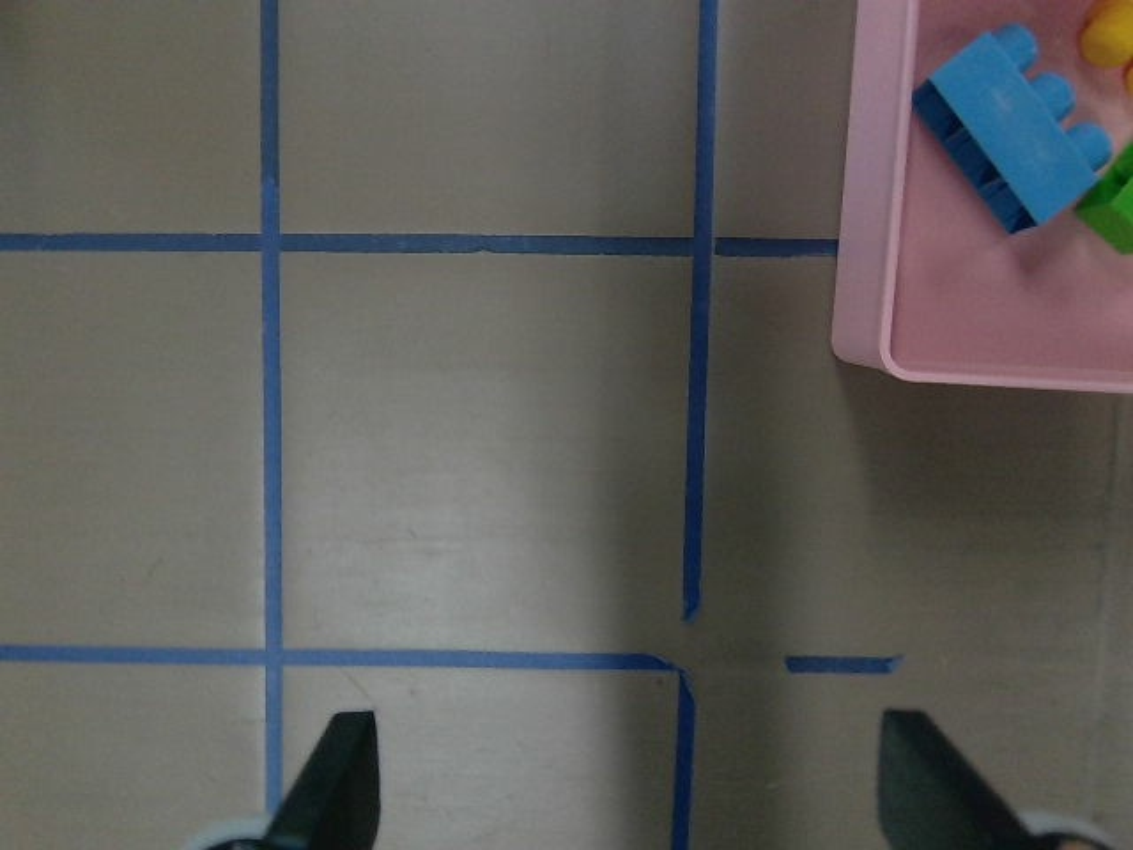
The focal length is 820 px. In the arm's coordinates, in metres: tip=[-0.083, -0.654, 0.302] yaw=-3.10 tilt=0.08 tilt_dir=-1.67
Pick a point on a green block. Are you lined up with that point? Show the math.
Green block: pixel (1107, 204)
Going straight down, the gripper lands at: (592, 510)
Offset right in the picture ≈ 0.271 m
Offset up in the picture ≈ 0.160 m
Picture right, in the arm's axes = (cos(yaw), sin(yaw)) = (cos(-3.10), sin(-3.10)) = (-0.999, -0.042)
Picture up, in the arm's axes = (-sin(yaw), cos(yaw)) = (0.042, -0.999)
Move = offset right × picture right + offset up × picture up = 0.271 × (-0.999, -0.042) + 0.160 × (0.042, -0.999) = (-0.264, -0.171) m
New position = tip + move = (-0.083, -0.654) + (-0.264, -0.171) = (-0.347, -0.825) m
Length of the move = √((-0.264)² + (-0.171)²) = 0.315 m
Lined up (within 0.02 m)? 0.315 ≥ 0.02, so no
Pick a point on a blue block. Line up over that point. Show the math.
Blue block: pixel (994, 115)
Going straight down, the gripper lands at: (592, 510)
Offset right in the picture ≈ 0.206 m
Offset up in the picture ≈ 0.203 m
Picture right, in the arm's axes = (cos(yaw), sin(yaw)) = (cos(-3.10), sin(-3.10)) = (-0.999, -0.042)
Picture up, in the arm's axes = (-sin(yaw), cos(yaw)) = (0.042, -0.999)
Move = offset right × picture right + offset up × picture up = 0.206 × (-0.999, -0.042) + 0.203 × (0.042, -0.999) = (-0.197, -0.211) m
New position = tip + move = (-0.083, -0.654) + (-0.197, -0.211) = (-0.280, -0.865) m
Length of the move = √((-0.197)² + (-0.211)²) = 0.289 m
Already lined up (within 0.02 m)? 0.289 ≥ 0.02, so no
